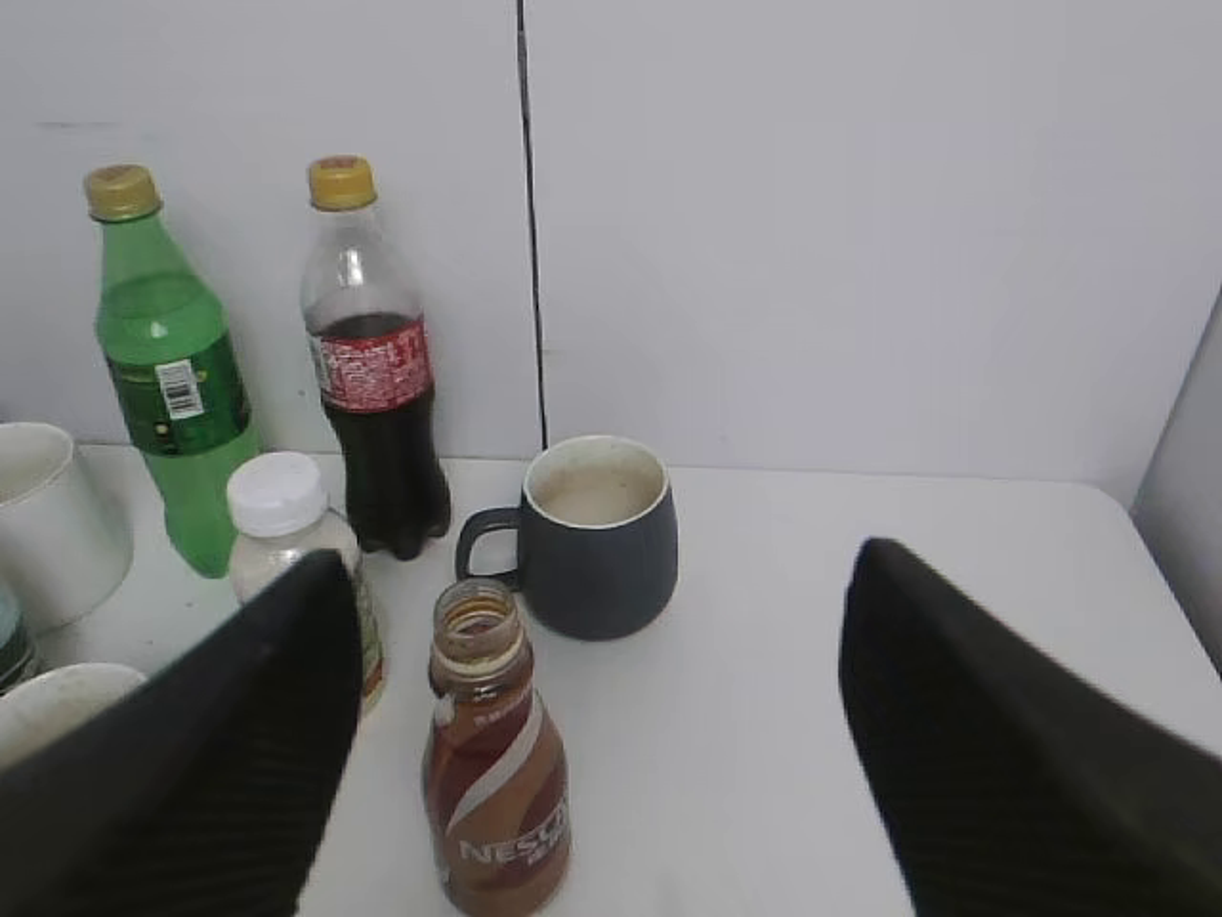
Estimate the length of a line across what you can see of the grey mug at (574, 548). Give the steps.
Physical span ~ 10.9 cm
Edge pixels: (535, 620), (634, 441)
Apparent span = sqrt((634 - 535)**2 + (620 - 441)**2) = 205 px
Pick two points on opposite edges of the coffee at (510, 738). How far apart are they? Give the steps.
Physical span ~ 5.0 cm
Edge pixels: (428, 738), (562, 738)
Apparent span = 562 - 428 = 134 px
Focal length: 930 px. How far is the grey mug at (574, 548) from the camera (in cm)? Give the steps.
Distance from the camera = focal length * physical span / apparent span = 930 * 10.9 / 205 = 49.4 cm
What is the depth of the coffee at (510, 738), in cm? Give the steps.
Distance from the camera = focal length * physical span / apparent span = 930 * 5.0 / 134 = 34.7 cm
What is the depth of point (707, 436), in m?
0.609
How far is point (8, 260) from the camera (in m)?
0.570
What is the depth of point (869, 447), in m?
0.605
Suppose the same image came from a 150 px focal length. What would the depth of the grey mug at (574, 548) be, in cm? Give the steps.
Distance from the camera = focal length * physical span / apparent span = 150 * 10.9 / 205 = 8.0 cm
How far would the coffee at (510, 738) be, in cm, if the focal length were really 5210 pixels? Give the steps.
Distance from the camera = focal length * physical span / apparent span = 5210 * 5.0 / 134 = 194.4 cm
